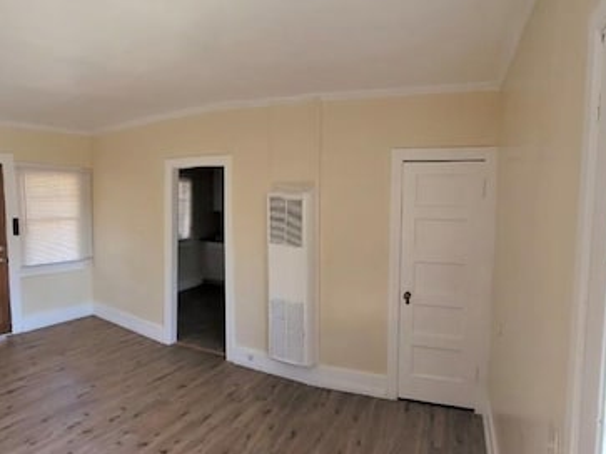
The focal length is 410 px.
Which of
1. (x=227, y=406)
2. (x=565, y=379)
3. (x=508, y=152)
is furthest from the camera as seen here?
(x=227, y=406)

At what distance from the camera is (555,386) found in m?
1.28

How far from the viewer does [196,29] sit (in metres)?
2.12

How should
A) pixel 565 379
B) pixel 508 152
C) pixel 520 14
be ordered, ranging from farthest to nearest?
pixel 508 152 > pixel 520 14 > pixel 565 379

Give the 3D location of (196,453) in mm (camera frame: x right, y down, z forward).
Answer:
(-689, 1440, 2448)

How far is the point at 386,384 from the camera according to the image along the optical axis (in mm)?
3338

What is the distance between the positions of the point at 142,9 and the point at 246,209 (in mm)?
2085

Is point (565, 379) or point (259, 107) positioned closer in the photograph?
point (565, 379)

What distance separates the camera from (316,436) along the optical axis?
274cm

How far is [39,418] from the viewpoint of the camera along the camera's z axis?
8.83ft

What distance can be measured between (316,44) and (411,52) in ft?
1.91

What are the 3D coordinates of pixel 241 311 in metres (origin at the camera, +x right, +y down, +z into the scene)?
(-0.62, 0.82, 3.85)

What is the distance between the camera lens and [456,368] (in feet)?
10.6

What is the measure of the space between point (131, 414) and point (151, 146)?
2.81m

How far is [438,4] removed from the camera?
1.98 m

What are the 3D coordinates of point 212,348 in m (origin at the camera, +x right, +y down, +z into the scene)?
(-0.99, 1.31, 4.21)

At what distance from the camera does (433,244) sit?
3229 millimetres

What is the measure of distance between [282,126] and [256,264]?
126cm

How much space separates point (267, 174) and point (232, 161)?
1.33 ft

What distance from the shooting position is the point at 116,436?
255cm

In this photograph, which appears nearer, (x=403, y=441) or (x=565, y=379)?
(x=565, y=379)

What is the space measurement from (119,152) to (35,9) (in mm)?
3098
